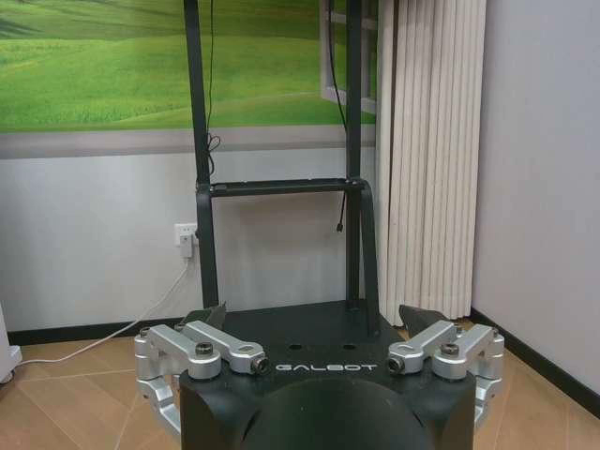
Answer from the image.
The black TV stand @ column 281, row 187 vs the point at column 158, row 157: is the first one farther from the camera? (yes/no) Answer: no
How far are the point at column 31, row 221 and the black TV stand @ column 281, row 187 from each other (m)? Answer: 0.92 metres
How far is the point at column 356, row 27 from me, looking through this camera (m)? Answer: 1.20 metres
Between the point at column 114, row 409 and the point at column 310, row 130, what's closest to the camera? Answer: the point at column 114, row 409
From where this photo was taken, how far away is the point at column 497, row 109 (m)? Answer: 1.25 metres
